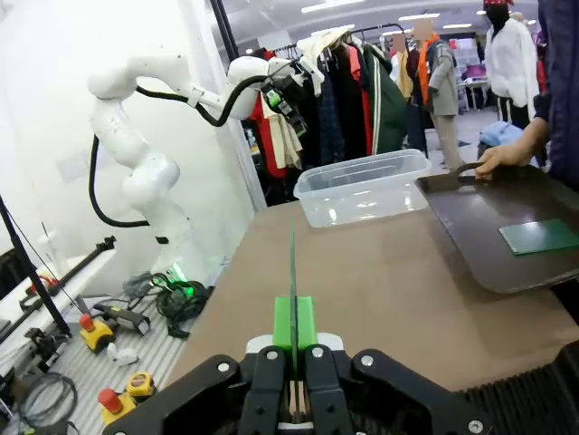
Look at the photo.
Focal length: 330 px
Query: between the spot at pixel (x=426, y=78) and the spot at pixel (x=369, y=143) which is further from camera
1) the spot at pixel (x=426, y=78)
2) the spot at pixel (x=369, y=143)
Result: 1
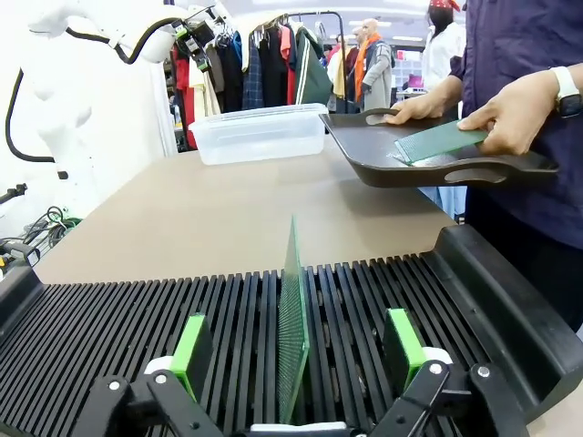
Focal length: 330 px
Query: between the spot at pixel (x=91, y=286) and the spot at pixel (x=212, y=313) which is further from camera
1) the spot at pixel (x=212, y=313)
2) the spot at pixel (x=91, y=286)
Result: 2
